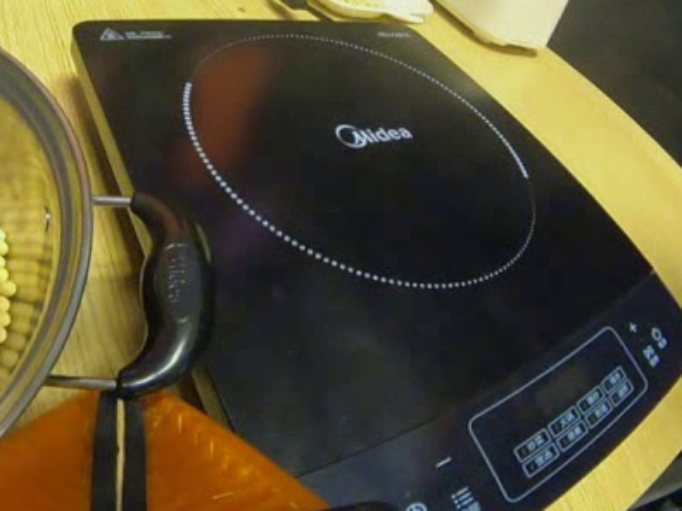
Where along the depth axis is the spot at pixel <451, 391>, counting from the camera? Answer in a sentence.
The spot at pixel <451, 391> has a depth from the camera of 19 cm.

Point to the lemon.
I can't see the lemon here.

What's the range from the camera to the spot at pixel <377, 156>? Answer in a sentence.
As far as I can tell, the spot at pixel <377, 156> is 26 cm from the camera.

